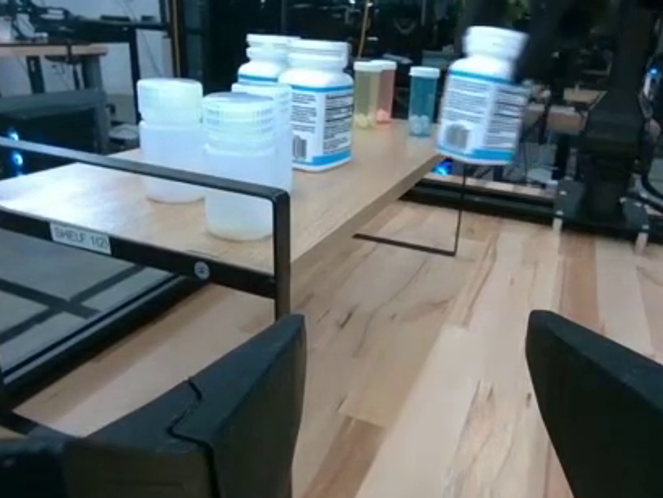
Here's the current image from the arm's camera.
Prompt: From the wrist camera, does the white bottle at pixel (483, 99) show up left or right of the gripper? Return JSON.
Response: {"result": "right"}

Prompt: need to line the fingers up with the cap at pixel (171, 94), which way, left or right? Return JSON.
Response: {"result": "left"}

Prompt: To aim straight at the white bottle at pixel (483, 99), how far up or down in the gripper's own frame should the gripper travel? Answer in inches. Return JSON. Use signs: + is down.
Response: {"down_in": -1.1}

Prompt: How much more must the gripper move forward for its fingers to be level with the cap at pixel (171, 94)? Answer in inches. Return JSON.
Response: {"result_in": 6.7}

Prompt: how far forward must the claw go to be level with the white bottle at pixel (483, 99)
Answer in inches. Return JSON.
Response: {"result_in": 9.9}

